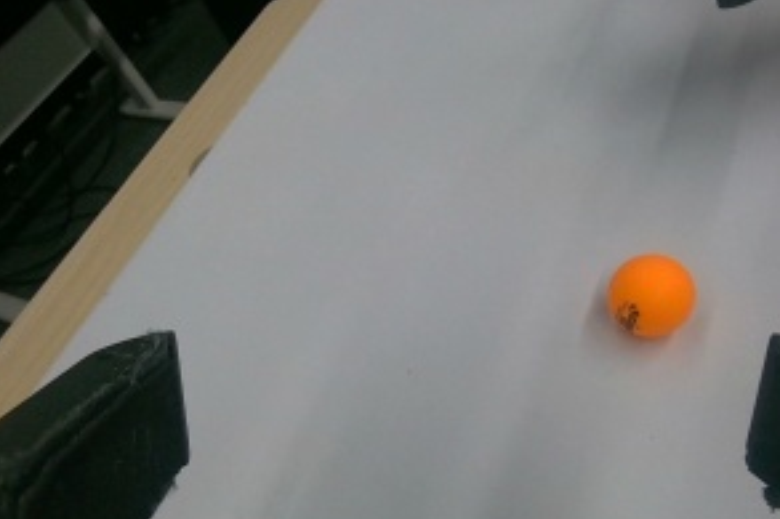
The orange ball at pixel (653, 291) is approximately 3.8 cm in width.
